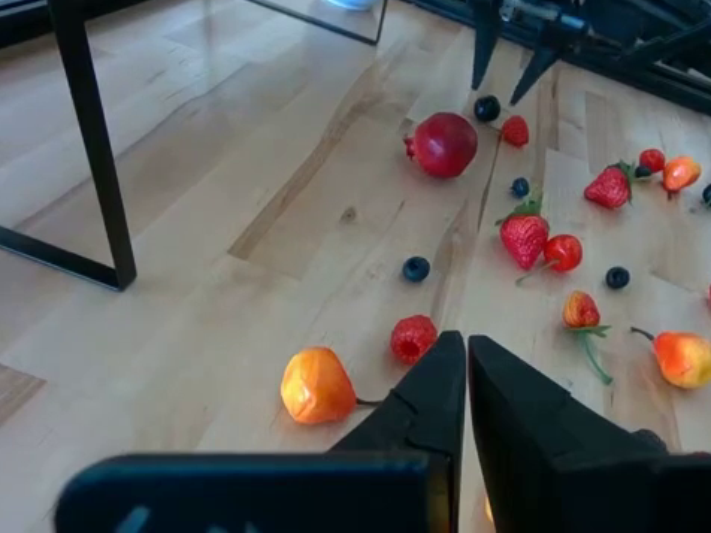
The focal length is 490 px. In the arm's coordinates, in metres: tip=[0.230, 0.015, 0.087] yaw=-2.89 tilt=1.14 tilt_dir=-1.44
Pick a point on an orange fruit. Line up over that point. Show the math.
Orange fruit: at (315, 384)
Spot straight below the gripper: (370, 526)
Error right in the image ≈ -0.032 m
Error up in the image ≈ 0.045 m
Image right, in the arm's axes = (cos(yaw), sin(yaw)) = (cos(-2.89), sin(-2.89)) = (-0.969, -0.249)
Image up, in the arm's axes = (-sin(yaw), cos(yaw)) = (0.249, -0.969)
Move = error right × image right + error up × image up = -0.032 × (-0.969, -0.249) + 0.045 × (0.249, -0.969) = (0.042, -0.036) m
Target = tip + move = (0.230, 0.015) + (0.042, -0.036) = (0.272, -0.021) m
Length of the move = √(0.042² + (-0.036)²) = 0.055 m
Already lined up (within 0.02 m)? 0.055 ≥ 0.02, so no
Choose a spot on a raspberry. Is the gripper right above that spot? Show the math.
Raspberry: at (413, 338)
Spot straight below the gripper: (370, 526)
Error right in the image ≈ 0.013 m
Error up in the image ≈ 0.087 m
Image right, in the arm's axes = (cos(yaw), sin(yaw)) = (cos(-2.89), sin(-2.89)) = (-0.969, -0.249)
Image up, in the arm's axes = (-sin(yaw), cos(yaw)) = (0.249, -0.969)
Move = error right × image right + error up × image up = 0.013 × (-0.969, -0.249) + 0.087 × (0.249, -0.969) = (0.009, -0.088) m
Target = tip + move = (0.230, 0.015) + (0.009, -0.088) = (0.239, -0.073) m
Length of the move = √(0.009² + (-0.088)²) = 0.088 m
Lined up (within 0.02 m)? 0.088 ≥ 0.02, so no
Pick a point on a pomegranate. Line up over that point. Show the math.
Pomegranate: at (444, 147)
Spot straight below the gripper: (370, 526)
Error right in the image ≈ 0.031 m
Error up in the image ≈ 0.254 m
Image right, in the arm's axes = (cos(yaw), sin(yaw)) = (cos(-2.89), sin(-2.89)) = (-0.969, -0.249)
Image up, in the arm's axes = (-sin(yaw), cos(yaw)) = (0.249, -0.969)
Move = error right × image right + error up × image up = 0.031 × (-0.969, -0.249) + 0.254 × (0.249, -0.969) = (0.033, -0.254) m
Target = tip + move = (0.230, 0.015) + (0.033, -0.254) = (0.263, -0.239) m
Length of the move = √(0.033² + (-0.254)²) = 0.256 m
Already lined up (within 0.02 m)? 0.256 ≥ 0.02, so no
